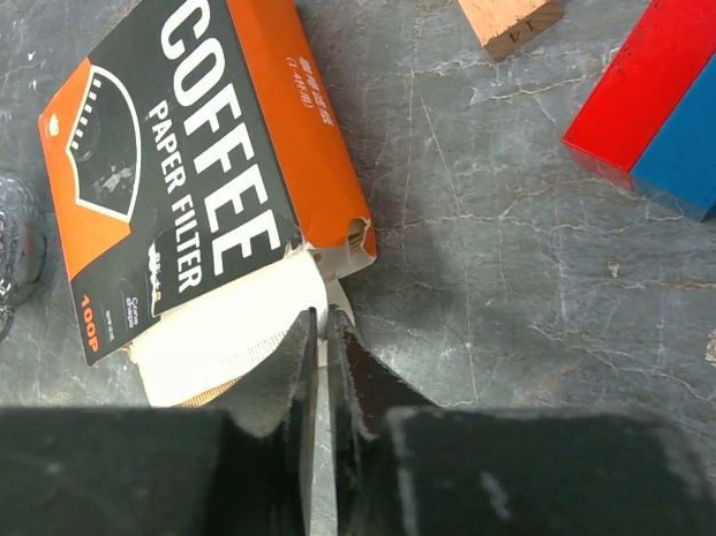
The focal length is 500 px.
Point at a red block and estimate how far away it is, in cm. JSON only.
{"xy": [691, 15], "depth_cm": 11.8}
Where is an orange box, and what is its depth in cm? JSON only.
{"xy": [202, 175], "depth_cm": 18.1}
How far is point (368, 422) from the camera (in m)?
0.07
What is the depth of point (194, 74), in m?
0.19
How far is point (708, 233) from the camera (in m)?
0.14
